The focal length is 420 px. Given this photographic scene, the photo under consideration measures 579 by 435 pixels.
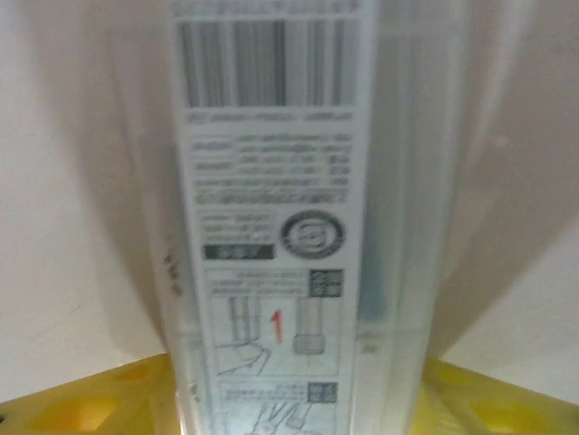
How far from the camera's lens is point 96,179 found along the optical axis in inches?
2.87

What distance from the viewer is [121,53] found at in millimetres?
62

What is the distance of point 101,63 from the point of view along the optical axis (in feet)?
0.212

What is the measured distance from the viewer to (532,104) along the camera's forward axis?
2.63 inches

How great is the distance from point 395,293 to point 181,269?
0.034m

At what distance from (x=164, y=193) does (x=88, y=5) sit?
3.0 cm

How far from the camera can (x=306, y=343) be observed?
0.223 feet

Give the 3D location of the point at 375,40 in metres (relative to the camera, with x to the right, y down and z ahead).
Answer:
(0.011, -0.022, 0.051)

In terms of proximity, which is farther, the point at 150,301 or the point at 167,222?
the point at 150,301

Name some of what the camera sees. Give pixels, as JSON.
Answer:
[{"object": "long clear plastic package", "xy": [271, 186]}]

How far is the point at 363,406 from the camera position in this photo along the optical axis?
75 millimetres

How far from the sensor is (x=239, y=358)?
2.73 inches

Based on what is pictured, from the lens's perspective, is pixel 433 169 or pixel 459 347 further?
pixel 459 347

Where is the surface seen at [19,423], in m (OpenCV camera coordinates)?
(-0.042, 0.032, 0.062)

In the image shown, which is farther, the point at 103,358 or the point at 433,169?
the point at 103,358

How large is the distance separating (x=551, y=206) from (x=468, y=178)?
17 mm

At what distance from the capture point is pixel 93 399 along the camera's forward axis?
0.071 metres
